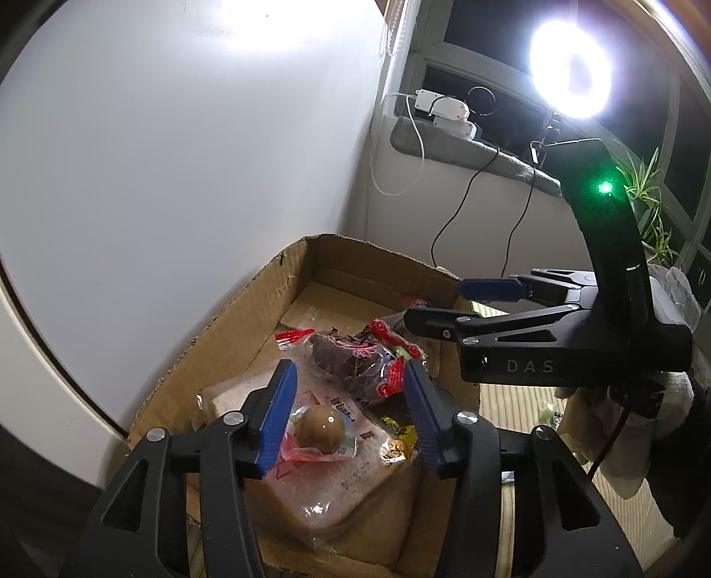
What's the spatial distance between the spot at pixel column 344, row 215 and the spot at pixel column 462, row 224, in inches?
10.3 inches
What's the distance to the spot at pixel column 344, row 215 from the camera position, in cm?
56.1 centimetres
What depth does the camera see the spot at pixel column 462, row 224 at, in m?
0.558 metres
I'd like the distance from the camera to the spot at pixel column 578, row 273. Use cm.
15.0 centimetres
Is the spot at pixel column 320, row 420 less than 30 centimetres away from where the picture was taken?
yes
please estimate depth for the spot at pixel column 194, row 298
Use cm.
16.5 centimetres
